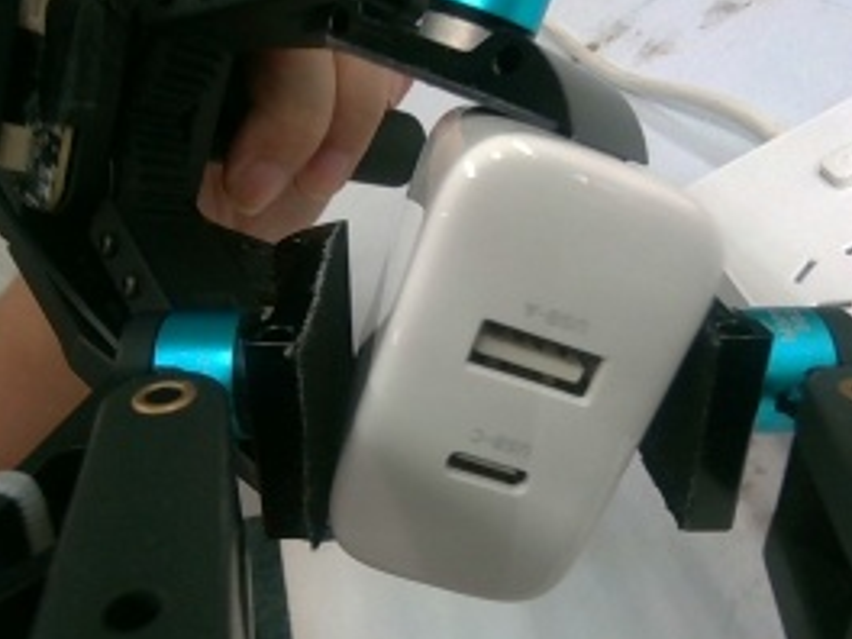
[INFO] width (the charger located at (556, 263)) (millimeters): 34
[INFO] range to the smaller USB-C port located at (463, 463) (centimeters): 9.0
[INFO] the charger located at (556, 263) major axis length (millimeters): 62
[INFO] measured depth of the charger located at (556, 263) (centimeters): 7.8
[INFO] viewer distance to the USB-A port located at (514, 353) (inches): 3.2
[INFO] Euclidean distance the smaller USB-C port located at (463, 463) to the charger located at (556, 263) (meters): 0.029
